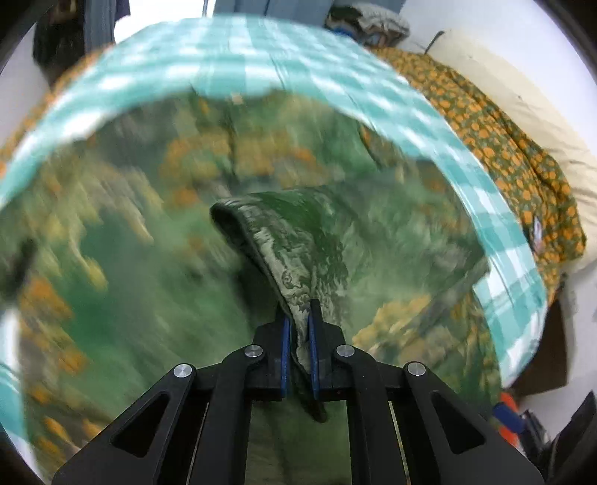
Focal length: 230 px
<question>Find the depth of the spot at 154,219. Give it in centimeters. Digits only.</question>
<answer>17.4</answer>
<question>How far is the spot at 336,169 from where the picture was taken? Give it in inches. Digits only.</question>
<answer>10.0</answer>
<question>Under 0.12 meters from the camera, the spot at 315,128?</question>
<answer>No.</answer>
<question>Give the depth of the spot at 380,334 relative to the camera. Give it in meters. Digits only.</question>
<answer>0.146</answer>
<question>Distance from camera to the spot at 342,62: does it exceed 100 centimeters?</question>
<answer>No.</answer>
